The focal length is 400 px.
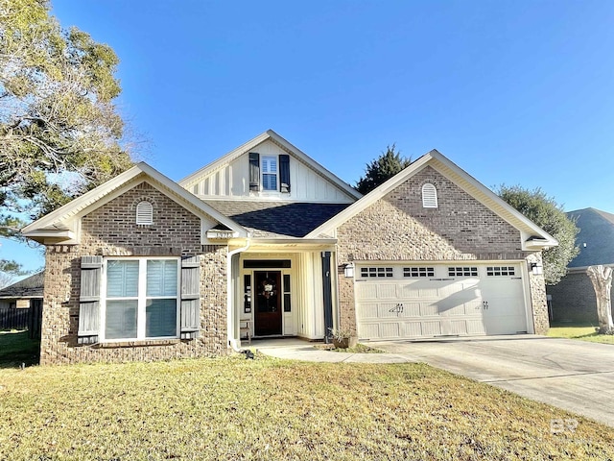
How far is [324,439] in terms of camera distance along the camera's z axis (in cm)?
397

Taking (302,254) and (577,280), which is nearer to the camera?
(302,254)

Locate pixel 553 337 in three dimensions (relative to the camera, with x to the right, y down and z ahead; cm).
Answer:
(728, 316, 1170)

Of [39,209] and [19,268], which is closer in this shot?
[39,209]

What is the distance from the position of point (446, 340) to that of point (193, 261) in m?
7.39

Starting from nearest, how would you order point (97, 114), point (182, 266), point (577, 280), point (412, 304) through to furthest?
point (182, 266) → point (412, 304) → point (97, 114) → point (577, 280)

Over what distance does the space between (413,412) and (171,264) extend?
19.7ft

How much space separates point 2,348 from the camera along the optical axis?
1184 cm

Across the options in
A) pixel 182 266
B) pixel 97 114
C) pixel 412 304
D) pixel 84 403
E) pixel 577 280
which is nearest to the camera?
pixel 84 403

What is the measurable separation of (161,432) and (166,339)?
4518 mm

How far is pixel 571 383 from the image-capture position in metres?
6.23

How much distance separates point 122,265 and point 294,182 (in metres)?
6.70

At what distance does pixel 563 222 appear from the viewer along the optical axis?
1897 centimetres

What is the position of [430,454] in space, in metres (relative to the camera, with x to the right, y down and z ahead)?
(1.13, 2.06, 3.64)

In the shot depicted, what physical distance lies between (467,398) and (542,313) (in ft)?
27.9

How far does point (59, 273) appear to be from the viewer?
8242 mm

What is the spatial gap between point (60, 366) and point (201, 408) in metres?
4.62

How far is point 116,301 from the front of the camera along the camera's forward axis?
27.5 ft

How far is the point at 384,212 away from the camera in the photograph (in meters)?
11.7

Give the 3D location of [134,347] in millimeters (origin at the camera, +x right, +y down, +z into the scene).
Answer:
(-3600, 2437, 8273)

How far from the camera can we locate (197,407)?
4.97 m

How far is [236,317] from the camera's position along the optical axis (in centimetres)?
1030

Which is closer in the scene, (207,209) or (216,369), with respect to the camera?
(216,369)
